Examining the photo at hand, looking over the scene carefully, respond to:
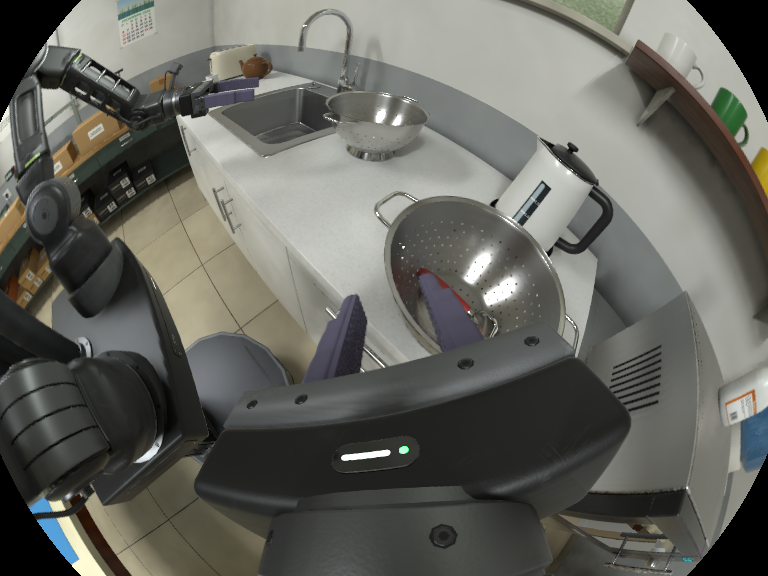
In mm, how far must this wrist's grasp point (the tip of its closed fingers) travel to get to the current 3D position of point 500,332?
220

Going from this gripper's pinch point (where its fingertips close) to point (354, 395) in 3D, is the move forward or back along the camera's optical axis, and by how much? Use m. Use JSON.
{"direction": "back", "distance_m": 0.119}

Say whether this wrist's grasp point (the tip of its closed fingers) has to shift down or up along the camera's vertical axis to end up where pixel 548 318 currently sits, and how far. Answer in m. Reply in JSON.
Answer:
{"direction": "down", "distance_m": 0.031}

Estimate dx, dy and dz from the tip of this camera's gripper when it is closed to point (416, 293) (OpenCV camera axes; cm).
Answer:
(4.0, 0.0, 16.8)

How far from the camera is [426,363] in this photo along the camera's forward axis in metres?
0.071

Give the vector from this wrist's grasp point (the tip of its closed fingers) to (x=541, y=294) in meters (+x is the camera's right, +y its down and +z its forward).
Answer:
(0.212, 0.001, 0.117)

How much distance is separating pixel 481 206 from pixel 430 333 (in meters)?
0.191

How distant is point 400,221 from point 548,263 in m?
0.214

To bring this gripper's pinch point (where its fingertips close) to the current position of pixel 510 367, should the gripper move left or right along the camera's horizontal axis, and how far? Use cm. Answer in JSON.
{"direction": "right", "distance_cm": 2.6}

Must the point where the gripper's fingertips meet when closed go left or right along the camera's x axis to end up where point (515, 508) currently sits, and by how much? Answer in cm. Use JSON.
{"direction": "right", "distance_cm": 1.7}

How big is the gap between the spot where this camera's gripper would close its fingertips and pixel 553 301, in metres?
0.235

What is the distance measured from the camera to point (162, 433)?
193mm

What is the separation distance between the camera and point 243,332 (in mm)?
1157

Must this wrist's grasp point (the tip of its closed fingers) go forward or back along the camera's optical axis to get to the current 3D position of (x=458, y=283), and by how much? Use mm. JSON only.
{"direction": "forward", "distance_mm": 193}

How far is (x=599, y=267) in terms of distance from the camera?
0.564m

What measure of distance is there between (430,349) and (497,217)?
221mm

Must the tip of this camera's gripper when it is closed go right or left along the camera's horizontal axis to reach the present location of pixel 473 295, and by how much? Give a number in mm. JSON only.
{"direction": "right", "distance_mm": 132}

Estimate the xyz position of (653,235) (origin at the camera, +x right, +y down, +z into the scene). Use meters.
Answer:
(0.715, -0.139, 0.381)

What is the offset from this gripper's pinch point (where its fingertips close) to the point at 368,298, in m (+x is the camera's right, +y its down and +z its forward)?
(-0.028, 0.007, 0.174)

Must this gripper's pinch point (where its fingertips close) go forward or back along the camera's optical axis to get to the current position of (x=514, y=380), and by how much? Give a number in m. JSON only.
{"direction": "back", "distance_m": 0.133}
